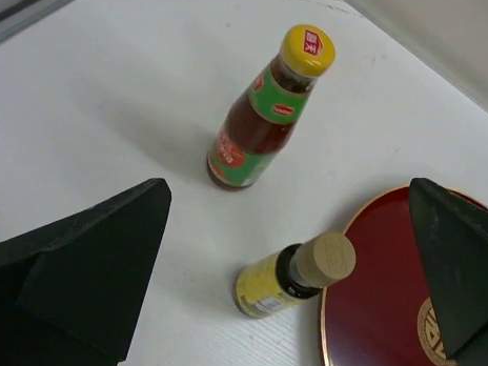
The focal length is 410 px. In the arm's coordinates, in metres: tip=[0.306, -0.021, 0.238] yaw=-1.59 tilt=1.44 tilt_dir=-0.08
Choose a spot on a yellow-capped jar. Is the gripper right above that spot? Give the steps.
Yellow-capped jar: pixel (256, 131)
Spot straight below the gripper: (170, 297)
Error right in the image ~ 0.025 m
Error up in the image ~ 0.098 m
Image right, in the arm's axes = (cos(yaw), sin(yaw)) = (cos(-1.59), sin(-1.59)) = (-0.019, -1.000)
Image up, in the arm's axes = (-sin(yaw), cos(yaw)) = (1.000, -0.019)
Move = error right * image right + error up * image up = 0.025 * (-0.019, -1.000) + 0.098 * (1.000, -0.019) = (0.098, -0.027) m
New position = tip + move = (0.306, -0.021) + (0.098, -0.027) = (0.404, -0.048) m
Length of the move = sqrt(0.098**2 + (-0.027)**2) = 0.102 m
Lined up (within 0.02 m)? 0.102 >= 0.02, so no
